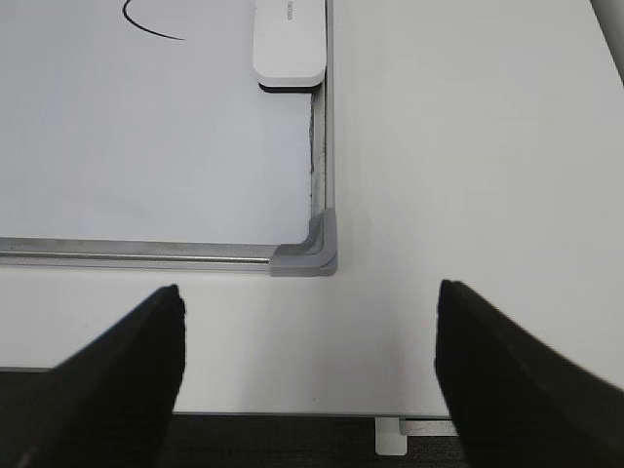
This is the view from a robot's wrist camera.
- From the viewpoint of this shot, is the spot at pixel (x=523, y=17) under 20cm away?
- Nope
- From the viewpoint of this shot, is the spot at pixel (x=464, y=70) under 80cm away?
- Yep
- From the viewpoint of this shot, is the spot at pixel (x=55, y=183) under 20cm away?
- Nope
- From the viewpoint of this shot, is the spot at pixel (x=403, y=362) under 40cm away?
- Yep
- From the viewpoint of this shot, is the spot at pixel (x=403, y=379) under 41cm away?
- Yep
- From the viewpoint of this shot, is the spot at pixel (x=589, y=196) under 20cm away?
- Nope
